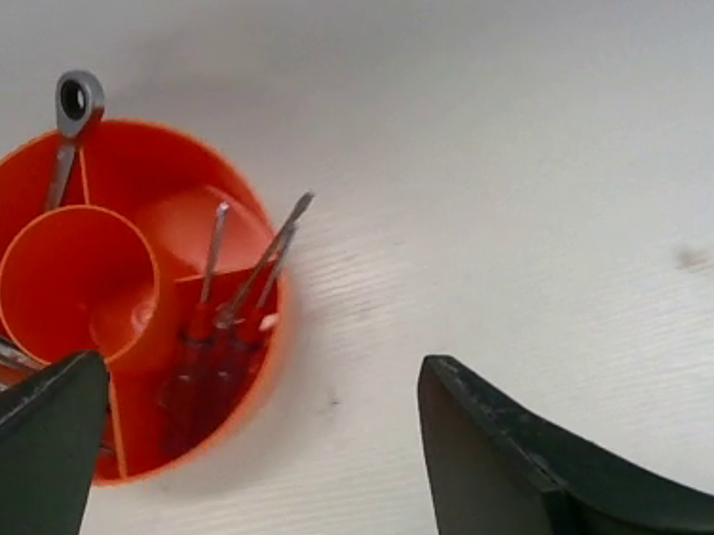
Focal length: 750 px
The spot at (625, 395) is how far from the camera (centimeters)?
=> 36.8 cm
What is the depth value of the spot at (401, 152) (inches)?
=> 15.5 in
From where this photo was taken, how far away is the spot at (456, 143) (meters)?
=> 0.393 m
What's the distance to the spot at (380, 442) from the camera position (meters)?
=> 0.365 m
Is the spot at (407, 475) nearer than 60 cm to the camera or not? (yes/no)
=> Yes
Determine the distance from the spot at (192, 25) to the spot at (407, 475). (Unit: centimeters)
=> 26.7 cm
